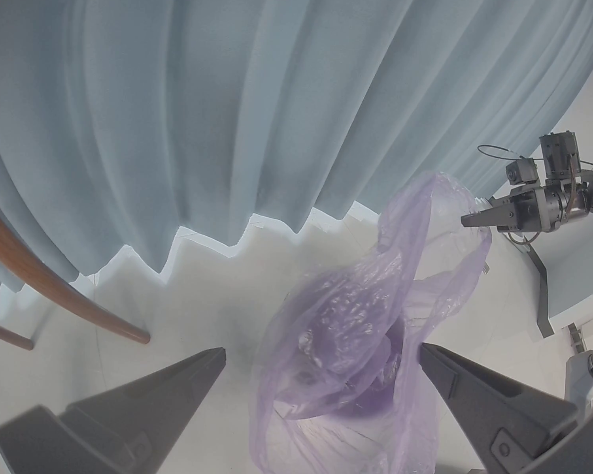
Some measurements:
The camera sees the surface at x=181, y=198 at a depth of 44.6 cm.
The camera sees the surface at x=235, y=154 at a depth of 33.6 cm.
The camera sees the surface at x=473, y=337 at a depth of 57.3 cm.
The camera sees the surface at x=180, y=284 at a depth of 45.8 cm.
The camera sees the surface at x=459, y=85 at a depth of 37.6 cm.
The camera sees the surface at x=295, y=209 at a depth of 57.3 cm.
